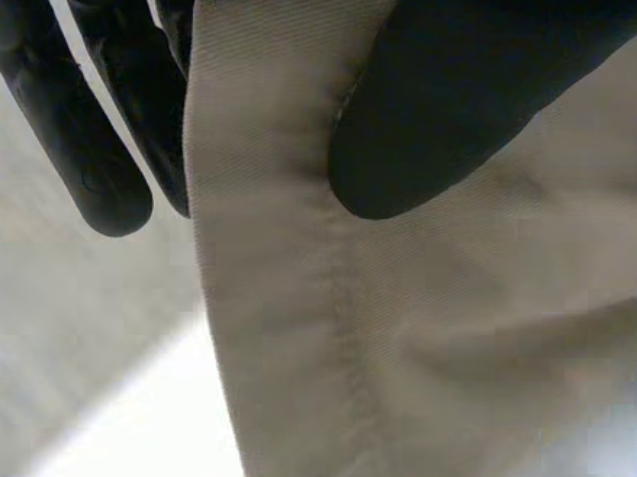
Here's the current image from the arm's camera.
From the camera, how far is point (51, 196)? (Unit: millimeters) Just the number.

603

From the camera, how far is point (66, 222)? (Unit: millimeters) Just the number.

610

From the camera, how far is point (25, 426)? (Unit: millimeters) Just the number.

616

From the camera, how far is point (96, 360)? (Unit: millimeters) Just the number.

634

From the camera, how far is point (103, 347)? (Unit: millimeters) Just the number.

636

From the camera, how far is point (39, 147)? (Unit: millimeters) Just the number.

593

